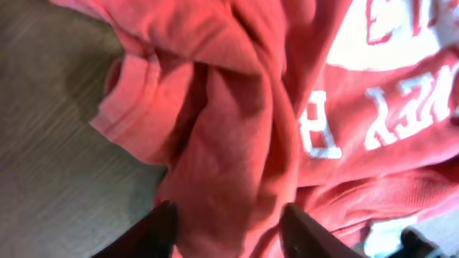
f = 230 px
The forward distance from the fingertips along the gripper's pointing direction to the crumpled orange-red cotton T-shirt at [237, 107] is 1.3 inches.
